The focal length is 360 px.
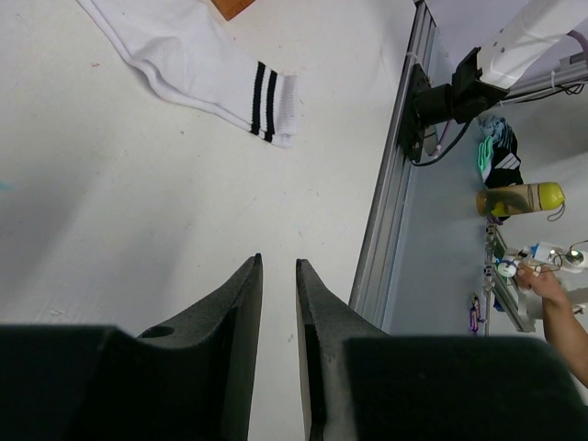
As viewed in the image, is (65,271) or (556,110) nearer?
(65,271)

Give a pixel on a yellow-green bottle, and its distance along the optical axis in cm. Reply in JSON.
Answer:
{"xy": [519, 197], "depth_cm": 85.9}

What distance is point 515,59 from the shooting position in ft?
1.570

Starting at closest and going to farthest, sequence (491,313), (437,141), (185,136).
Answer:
(185,136), (437,141), (491,313)

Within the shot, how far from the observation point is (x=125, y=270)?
0.828 feet

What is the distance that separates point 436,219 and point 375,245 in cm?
24.3

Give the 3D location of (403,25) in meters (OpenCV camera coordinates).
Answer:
(0.210, -0.374, 0.674)

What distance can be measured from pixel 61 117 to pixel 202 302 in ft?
0.674

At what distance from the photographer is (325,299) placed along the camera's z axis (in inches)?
3.85

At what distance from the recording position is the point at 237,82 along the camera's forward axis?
0.339m

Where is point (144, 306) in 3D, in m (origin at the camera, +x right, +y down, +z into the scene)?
(-0.107, 0.061, 0.260)

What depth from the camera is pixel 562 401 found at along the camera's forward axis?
0.101 ft

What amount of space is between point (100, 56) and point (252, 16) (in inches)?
7.07

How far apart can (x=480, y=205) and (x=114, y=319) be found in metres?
0.908

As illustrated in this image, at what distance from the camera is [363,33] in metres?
0.548

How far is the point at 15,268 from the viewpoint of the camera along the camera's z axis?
206 mm

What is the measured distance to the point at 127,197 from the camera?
25.8 centimetres

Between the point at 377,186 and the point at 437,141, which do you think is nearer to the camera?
the point at 377,186
